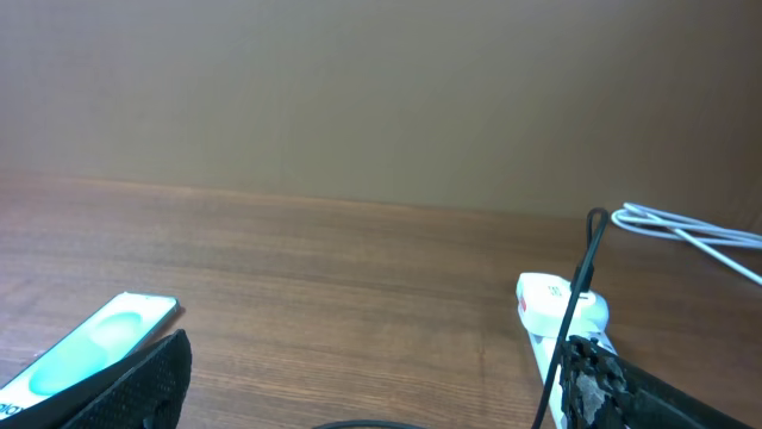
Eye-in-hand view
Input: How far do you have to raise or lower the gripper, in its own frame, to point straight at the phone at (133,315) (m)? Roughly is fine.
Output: 0.17m down
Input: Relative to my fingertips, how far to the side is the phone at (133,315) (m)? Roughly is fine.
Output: 0.23m to the left
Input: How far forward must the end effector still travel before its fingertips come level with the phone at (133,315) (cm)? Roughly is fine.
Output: 22cm
